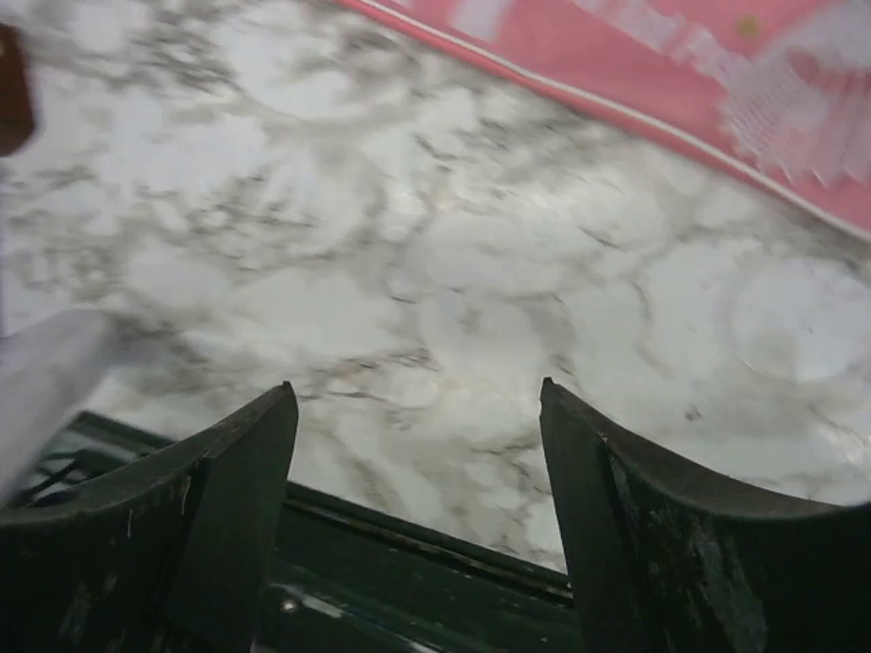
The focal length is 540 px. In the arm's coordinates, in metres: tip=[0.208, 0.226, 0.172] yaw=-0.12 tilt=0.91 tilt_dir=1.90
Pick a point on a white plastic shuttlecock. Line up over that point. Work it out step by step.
White plastic shuttlecock: pixel (796, 109)
Going straight down, the gripper lands at: (572, 343)
Offset right in the image ≈ 0.098 m
Offset up in the image ≈ 0.104 m
Image right, in the arm's axes = (cos(yaw), sin(yaw)) = (cos(-0.12), sin(-0.12)) = (0.993, -0.120)
Image up, in the arm's axes = (-sin(yaw), cos(yaw)) = (0.120, 0.993)
Move = offset right · image right + offset up · image up = 0.098 · (0.993, -0.120) + 0.104 · (0.120, 0.993) = (0.110, 0.092) m
New position = tip + move = (0.208, 0.226) + (0.110, 0.092) = (0.318, 0.318) m
Length of the move = √(0.110² + 0.092²) = 0.143 m
Lined up to begin with (within 0.02 m)? 0.143 ≥ 0.02, so no
